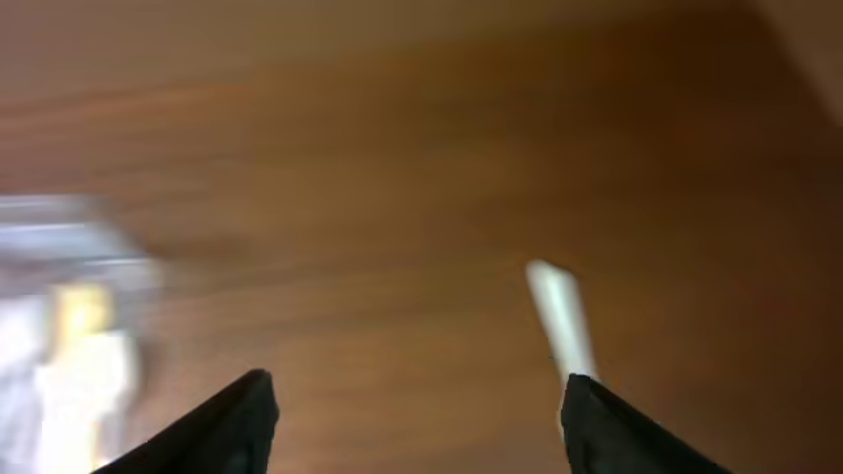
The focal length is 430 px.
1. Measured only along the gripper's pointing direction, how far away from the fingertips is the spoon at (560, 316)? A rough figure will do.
Still 22 cm.
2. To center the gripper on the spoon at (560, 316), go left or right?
Right, no doubt.
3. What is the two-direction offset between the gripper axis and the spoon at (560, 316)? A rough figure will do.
Move the gripper 12 cm to the right and 14 cm down.
